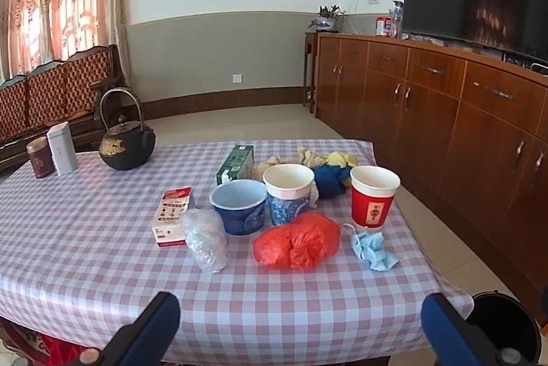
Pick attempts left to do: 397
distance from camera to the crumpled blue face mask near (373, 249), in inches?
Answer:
14 in
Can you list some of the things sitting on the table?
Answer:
Kettle, cups, boxes, plastic bags, crumpled cloths
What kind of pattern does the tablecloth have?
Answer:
Checked (gingham)
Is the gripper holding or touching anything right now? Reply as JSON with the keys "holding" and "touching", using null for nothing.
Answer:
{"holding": null, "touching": null}
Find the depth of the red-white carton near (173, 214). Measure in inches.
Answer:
16 in
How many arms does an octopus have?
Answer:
Eight
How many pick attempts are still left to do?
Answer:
There are 397 pick attempts left to do.
